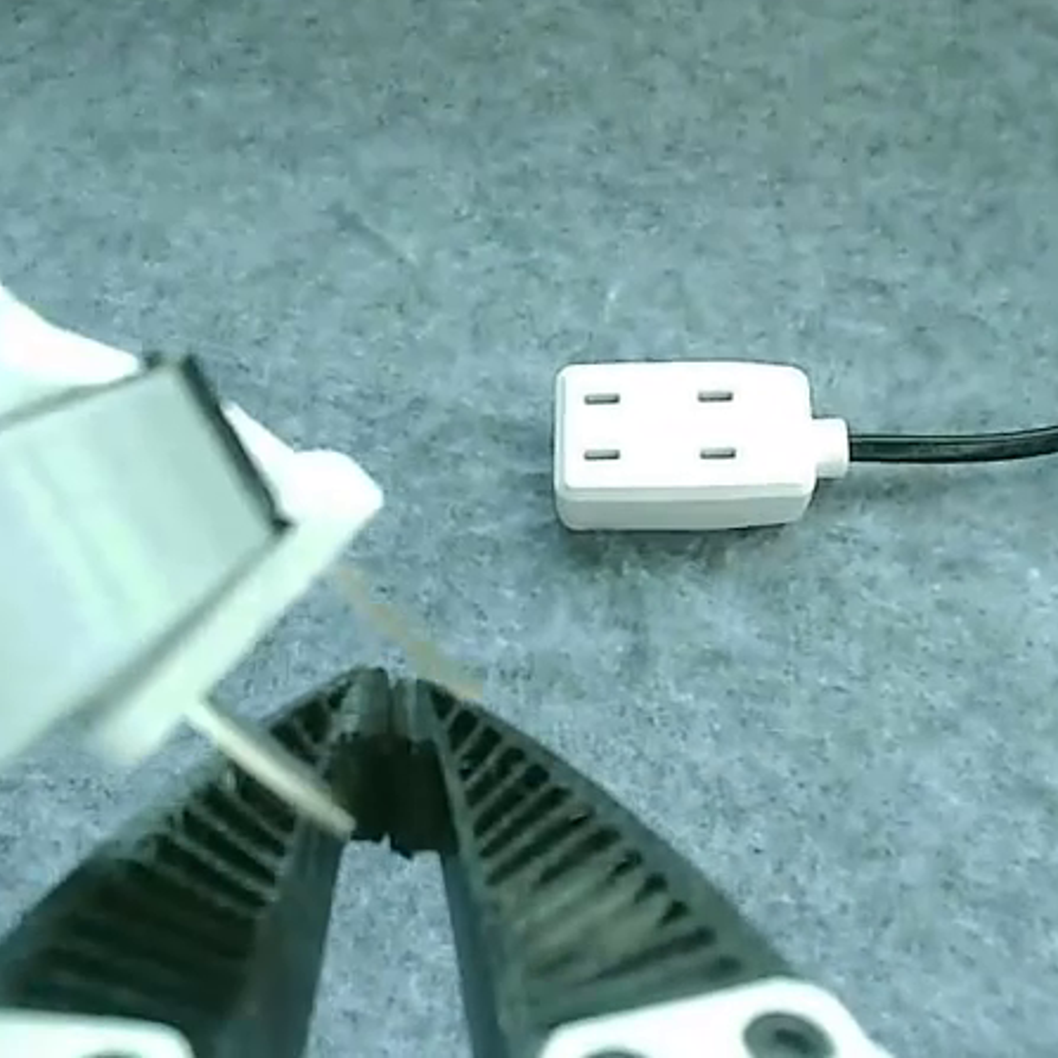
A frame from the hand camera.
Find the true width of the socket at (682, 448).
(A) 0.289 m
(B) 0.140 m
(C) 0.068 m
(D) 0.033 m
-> (D)
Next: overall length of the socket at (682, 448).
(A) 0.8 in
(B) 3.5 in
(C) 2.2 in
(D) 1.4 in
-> (C)
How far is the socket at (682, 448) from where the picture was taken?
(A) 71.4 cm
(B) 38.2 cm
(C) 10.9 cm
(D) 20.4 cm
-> (D)
